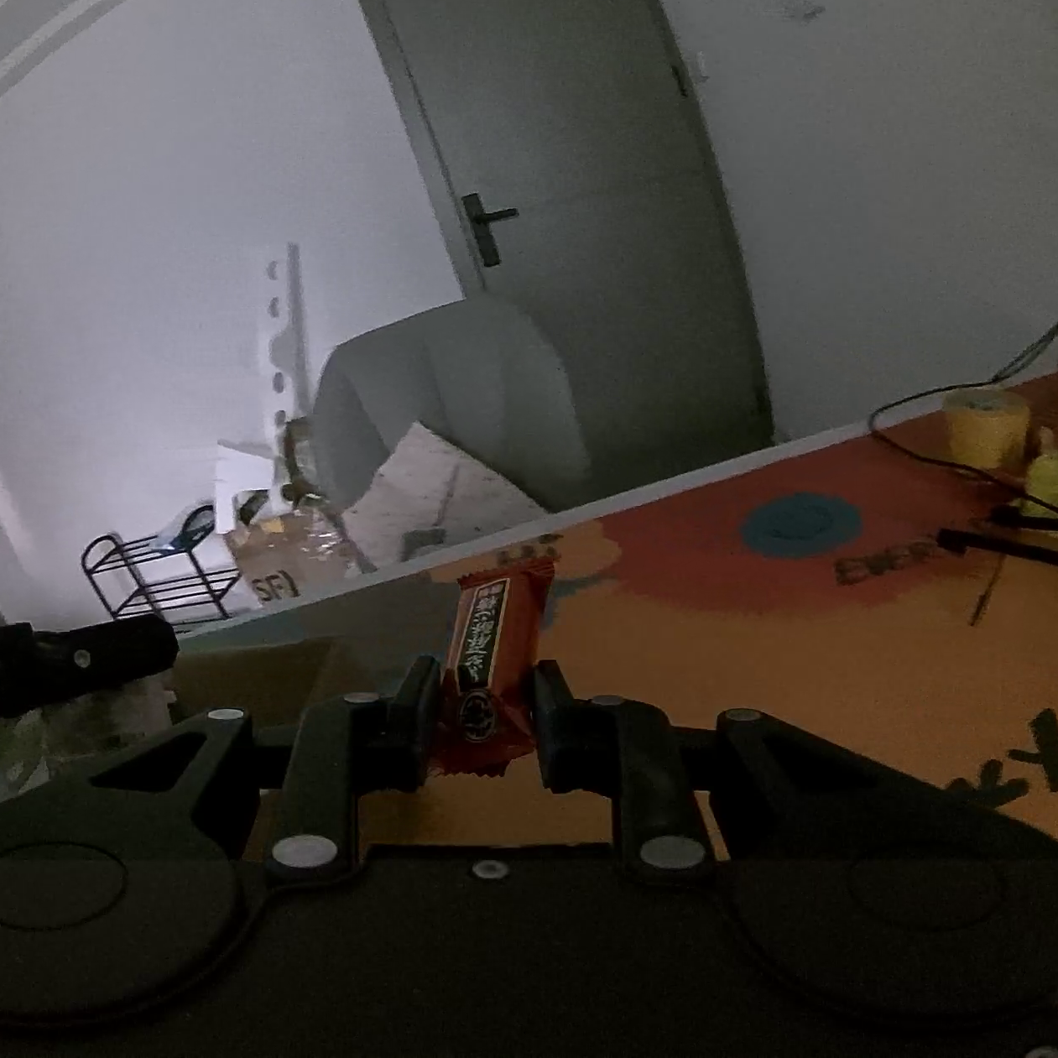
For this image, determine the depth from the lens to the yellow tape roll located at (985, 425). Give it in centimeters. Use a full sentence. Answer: The estimated depth of the yellow tape roll located at (985, 425) from the camera is 35.8 centimeters.
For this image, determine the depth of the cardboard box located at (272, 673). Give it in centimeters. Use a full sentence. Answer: The estimated depth of the cardboard box located at (272, 673) from the camera is 30.3 centimeters.
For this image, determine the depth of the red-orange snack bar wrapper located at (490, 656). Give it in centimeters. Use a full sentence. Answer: The estimated depth of the red-orange snack bar wrapper located at (490, 656) from the camera is 12.7 centimeters.
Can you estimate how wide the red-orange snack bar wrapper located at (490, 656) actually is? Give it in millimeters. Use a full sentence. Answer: Side to side, the width of the red-orange snack bar wrapper located at (490, 656) is about 18 millimeters.
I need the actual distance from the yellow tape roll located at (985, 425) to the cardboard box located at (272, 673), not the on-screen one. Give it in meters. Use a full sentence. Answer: distance from the yellow tape roll located at (985, 425) to the cardboard box located at (272, 673) is roughly 0.507 meters
